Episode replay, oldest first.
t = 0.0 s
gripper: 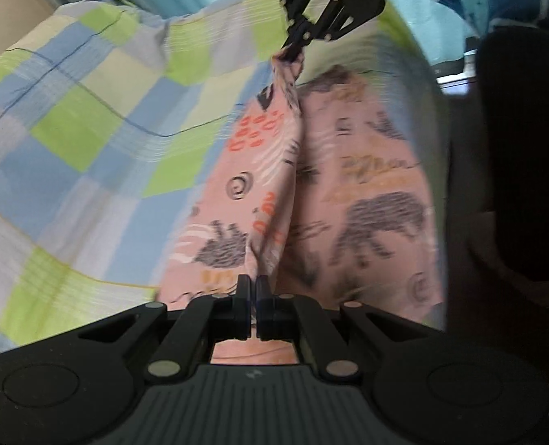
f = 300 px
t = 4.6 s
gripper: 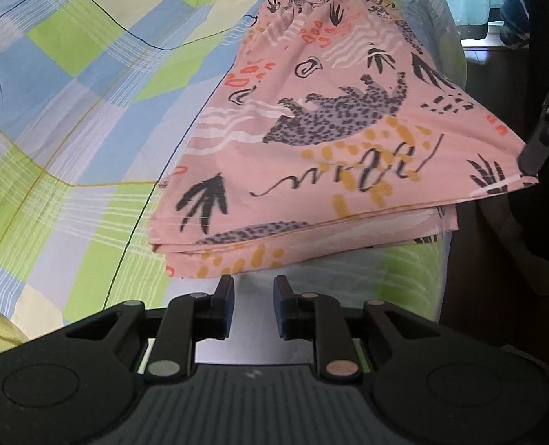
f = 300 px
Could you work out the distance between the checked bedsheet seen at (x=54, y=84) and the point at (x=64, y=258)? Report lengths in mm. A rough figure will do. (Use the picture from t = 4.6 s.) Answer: 290 millimetres
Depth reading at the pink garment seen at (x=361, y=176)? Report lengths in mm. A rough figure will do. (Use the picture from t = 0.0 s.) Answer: 316 millimetres
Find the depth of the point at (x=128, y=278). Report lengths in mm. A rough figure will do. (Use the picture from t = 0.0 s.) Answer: 423 millimetres
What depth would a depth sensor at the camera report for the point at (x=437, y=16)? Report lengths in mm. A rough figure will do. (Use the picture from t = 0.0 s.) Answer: 714 millimetres
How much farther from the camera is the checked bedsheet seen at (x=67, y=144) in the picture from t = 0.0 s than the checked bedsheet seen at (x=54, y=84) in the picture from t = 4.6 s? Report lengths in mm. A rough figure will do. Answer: 105 millimetres
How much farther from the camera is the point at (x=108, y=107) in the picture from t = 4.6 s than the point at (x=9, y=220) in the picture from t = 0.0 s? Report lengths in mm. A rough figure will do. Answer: 104 millimetres
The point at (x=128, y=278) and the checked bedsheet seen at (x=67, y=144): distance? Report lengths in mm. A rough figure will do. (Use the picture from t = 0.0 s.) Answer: 297 millimetres
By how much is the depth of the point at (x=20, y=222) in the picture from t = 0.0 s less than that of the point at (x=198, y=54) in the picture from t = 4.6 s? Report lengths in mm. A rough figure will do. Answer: 110 millimetres
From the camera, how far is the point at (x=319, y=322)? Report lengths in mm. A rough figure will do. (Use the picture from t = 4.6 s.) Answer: 90 millimetres
